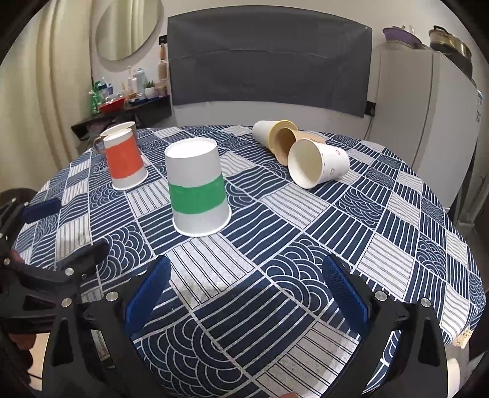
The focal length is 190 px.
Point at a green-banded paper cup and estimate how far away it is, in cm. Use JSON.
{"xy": [201, 209], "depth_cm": 18.6}
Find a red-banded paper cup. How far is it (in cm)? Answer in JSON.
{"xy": [128, 171], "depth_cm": 26.5}
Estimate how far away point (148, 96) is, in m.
0.900
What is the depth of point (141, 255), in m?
0.179
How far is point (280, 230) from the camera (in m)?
0.212
